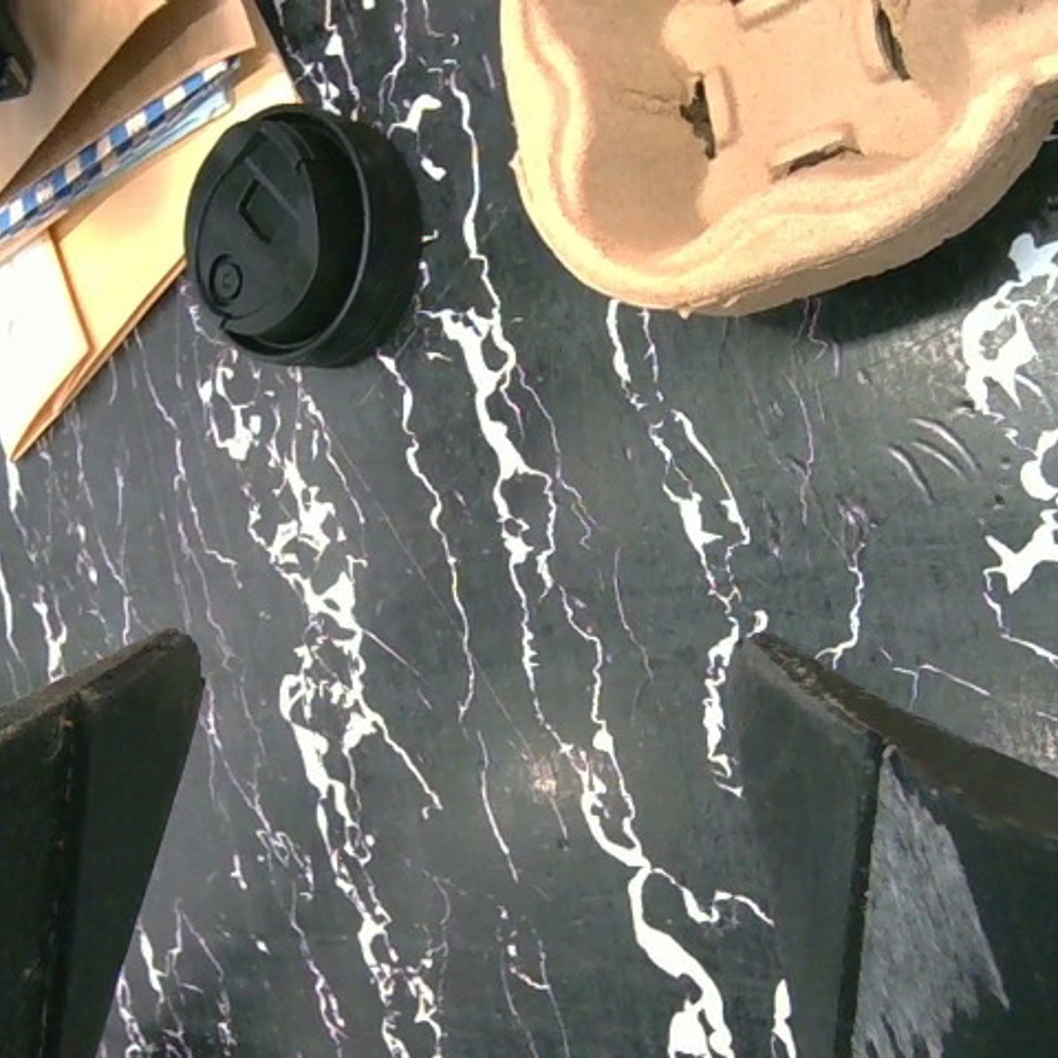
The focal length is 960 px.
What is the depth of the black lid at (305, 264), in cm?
32.4
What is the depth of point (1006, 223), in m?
0.227
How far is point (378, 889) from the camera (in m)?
0.382
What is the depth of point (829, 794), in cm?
10.5
